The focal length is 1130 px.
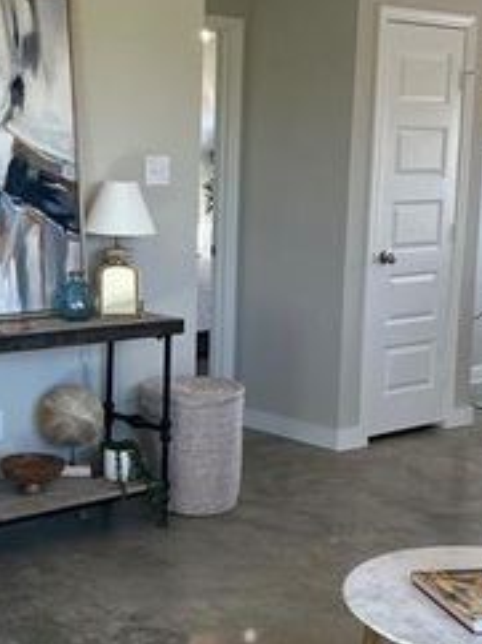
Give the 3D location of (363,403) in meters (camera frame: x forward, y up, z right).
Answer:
(5.76, -0.41, 0.60)

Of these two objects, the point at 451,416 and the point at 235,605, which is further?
the point at 451,416

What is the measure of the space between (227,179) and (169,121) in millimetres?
1374

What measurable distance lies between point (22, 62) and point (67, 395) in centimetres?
126

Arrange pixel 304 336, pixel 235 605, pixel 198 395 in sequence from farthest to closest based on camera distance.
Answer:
pixel 304 336, pixel 198 395, pixel 235 605

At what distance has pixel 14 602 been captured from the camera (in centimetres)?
355

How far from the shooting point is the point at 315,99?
5659 millimetres

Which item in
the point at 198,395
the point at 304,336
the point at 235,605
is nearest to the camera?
the point at 235,605

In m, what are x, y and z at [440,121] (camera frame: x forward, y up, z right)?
(5.93, 1.02, 1.00)

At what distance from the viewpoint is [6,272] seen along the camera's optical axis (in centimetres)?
408

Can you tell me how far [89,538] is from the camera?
420 centimetres

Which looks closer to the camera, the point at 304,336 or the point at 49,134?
the point at 49,134

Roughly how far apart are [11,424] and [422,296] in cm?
253

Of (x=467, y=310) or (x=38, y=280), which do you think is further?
(x=467, y=310)

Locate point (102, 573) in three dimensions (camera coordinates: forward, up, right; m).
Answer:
(3.85, -0.86, -0.47)

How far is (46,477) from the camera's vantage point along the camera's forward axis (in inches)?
159

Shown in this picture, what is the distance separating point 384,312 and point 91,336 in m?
2.18

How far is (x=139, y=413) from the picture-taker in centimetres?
464

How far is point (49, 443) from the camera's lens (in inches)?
173

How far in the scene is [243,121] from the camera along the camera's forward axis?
19.6ft

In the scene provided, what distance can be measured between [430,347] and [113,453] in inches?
92.8

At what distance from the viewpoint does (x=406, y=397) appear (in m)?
5.99

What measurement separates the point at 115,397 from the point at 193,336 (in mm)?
445
